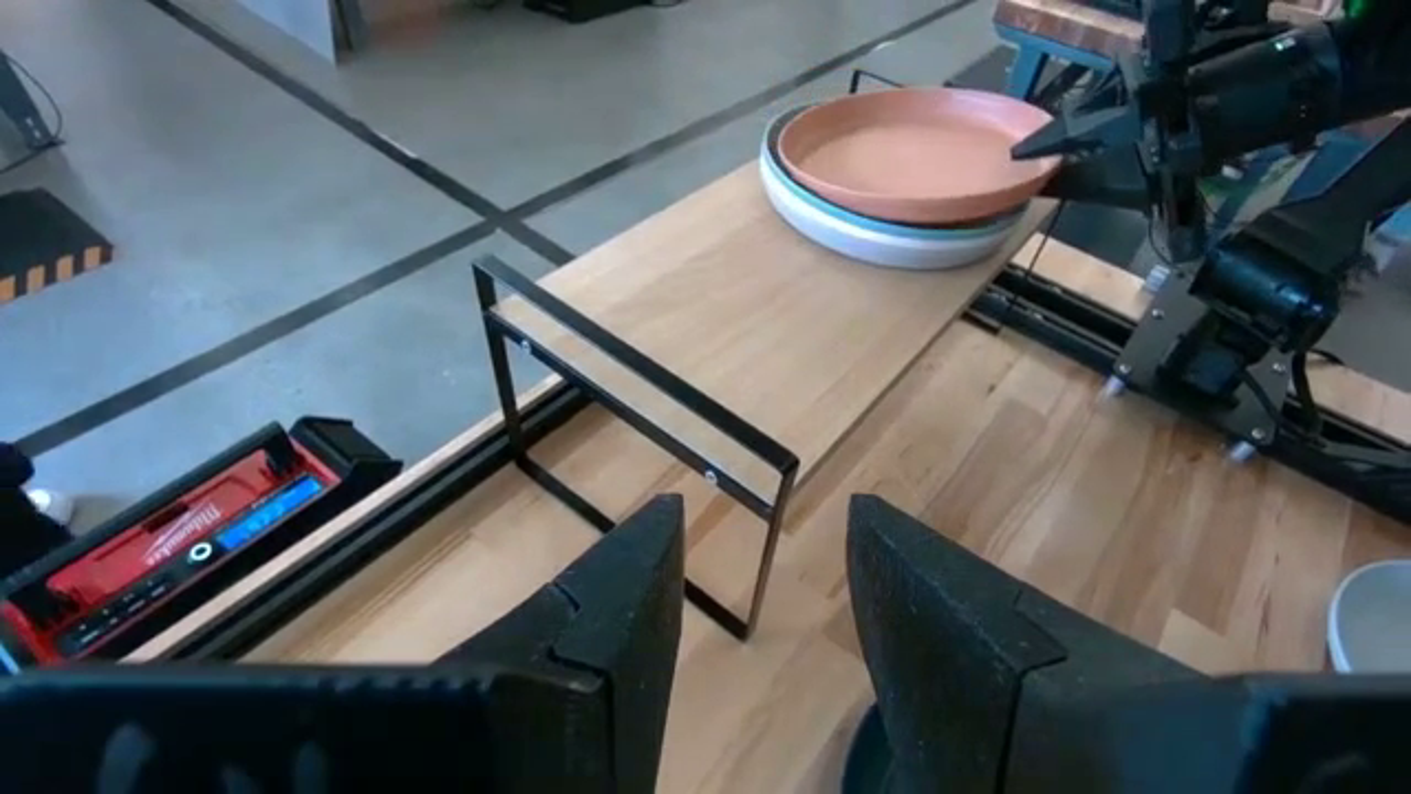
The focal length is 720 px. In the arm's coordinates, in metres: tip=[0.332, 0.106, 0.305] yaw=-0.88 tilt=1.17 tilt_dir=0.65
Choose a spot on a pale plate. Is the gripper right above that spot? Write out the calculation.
Pale plate: at (885, 228)
Spot straight below the gripper: below the picture
Offset right in the picture ≈ 0.105 m
Offset up in the picture ≈ 0.319 m
Picture right, in the arm's axes = (cos(yaw), sin(yaw)) = (cos(-0.88), sin(-0.88)) = (0.637, -0.771)
Picture up, in the arm's axes = (-sin(yaw), cos(yaw)) = (0.771, 0.637)
Move = offset right · picture right + offset up · picture up = 0.105 · (0.637, -0.771) + 0.319 · (0.771, 0.637) = (0.313, 0.122) m
New position = tip + move = (0.332, 0.106) + (0.313, 0.122) = (0.645, 0.228) m
Distance to move = √(0.313² + 0.122²) = 0.336 m
Lined up (within 0.02 m)? 0.336 ≥ 0.02, so no
